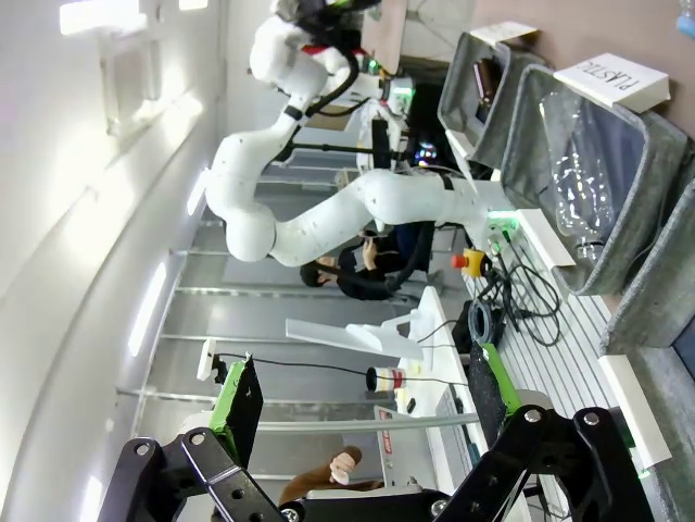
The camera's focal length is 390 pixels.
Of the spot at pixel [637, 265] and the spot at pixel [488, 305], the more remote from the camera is the spot at pixel [488, 305].
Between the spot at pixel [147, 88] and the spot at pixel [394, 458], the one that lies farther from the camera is the spot at pixel [147, 88].
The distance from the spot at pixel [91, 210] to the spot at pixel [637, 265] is 256 centimetres.
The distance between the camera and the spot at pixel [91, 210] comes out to 206 centimetres.
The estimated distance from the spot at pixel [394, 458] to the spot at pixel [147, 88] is 302 centimetres.
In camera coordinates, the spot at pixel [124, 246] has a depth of 259 centimetres.
